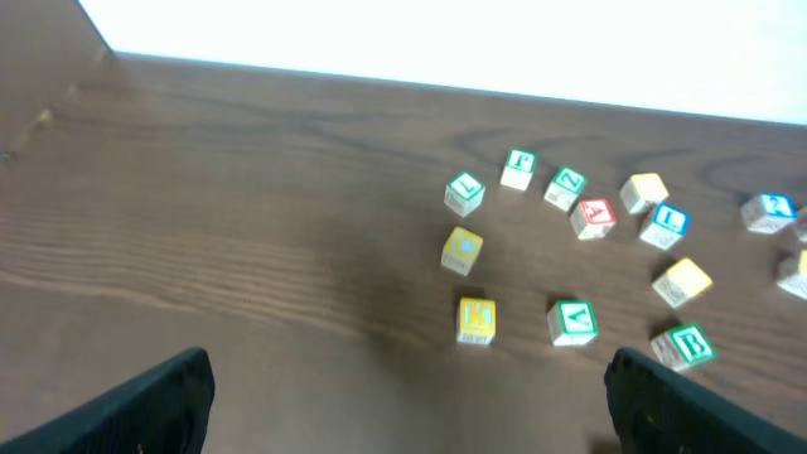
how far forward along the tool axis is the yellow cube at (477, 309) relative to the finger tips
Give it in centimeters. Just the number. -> 21.8
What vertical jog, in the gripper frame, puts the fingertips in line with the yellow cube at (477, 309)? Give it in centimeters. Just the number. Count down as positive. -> 14.9
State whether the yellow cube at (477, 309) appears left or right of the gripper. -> right
